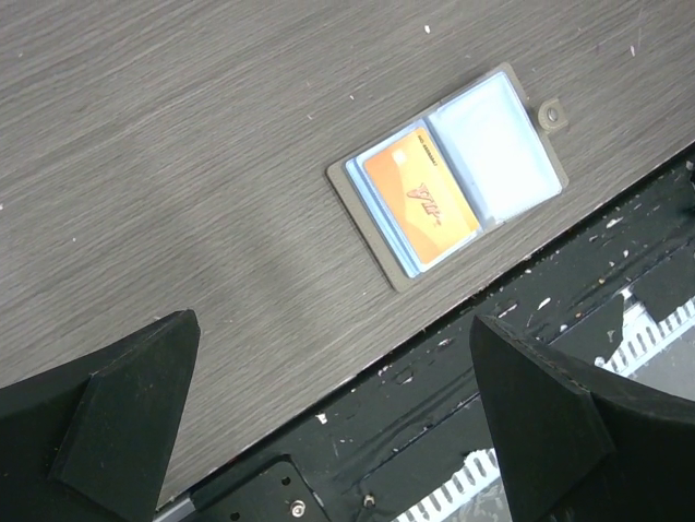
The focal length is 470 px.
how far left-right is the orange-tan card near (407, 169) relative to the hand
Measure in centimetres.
5.1 centimetres to the right

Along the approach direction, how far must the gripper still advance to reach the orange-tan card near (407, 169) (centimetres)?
18.4 centimetres

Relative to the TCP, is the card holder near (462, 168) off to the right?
yes

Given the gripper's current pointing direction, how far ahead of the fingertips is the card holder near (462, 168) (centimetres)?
19.4 centimetres

